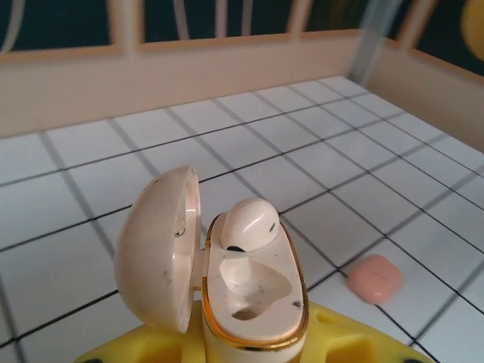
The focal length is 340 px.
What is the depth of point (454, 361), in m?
0.321
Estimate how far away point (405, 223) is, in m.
0.463
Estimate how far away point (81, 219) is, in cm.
37.6
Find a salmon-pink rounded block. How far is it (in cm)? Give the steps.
Pixel: (373, 277)
Edge pixels: (359, 263), (391, 295)
Size in the image = √((391 - 359)² + (295 - 263)²) = 45 px
Actual size ≈ 4.6 cm
Distance = focal length × actual size / size in the image = 340 × 4.6 / 45 = 34.8 cm
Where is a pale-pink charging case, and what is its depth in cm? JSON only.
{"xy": [255, 313], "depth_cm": 7.1}
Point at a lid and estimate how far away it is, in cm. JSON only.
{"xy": [157, 245], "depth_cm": 6.2}
